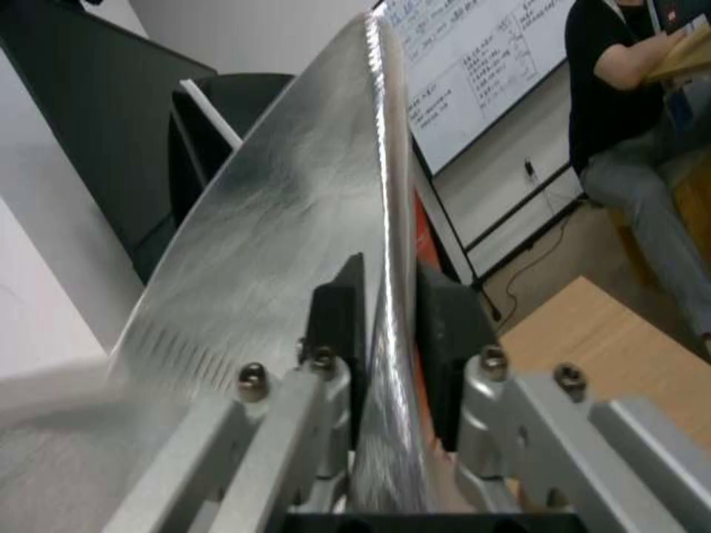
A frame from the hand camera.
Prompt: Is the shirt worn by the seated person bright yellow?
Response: No, the shirt is black.

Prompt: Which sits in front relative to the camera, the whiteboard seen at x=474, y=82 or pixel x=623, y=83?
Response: pixel x=623, y=83

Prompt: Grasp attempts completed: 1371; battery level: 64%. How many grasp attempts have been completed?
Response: A total of 1371 grasp attempts have been completed.

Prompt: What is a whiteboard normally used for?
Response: A whiteboard is normally used for writing or drawing notes that can be erased afterwards.

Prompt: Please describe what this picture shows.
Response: The picture shows a gripper holding a shiny silver object in a room, with a person seated near a board covered in writing in the background.

